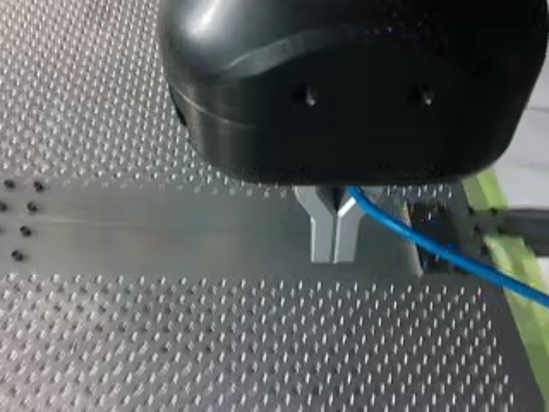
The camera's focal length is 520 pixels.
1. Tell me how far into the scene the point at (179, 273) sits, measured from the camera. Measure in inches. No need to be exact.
approximately 21 inches
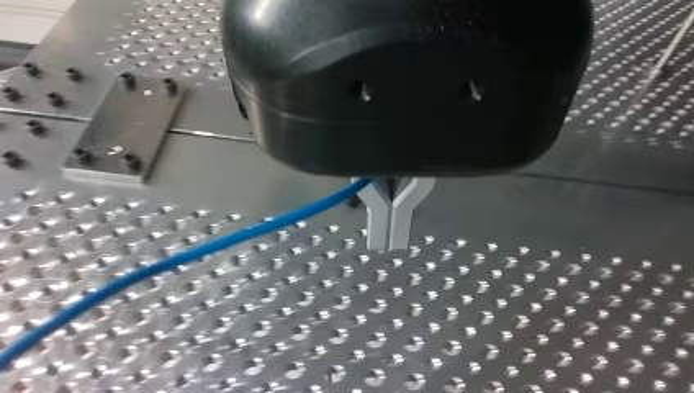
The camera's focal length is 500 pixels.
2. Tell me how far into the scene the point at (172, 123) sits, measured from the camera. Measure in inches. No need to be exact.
approximately 14 inches
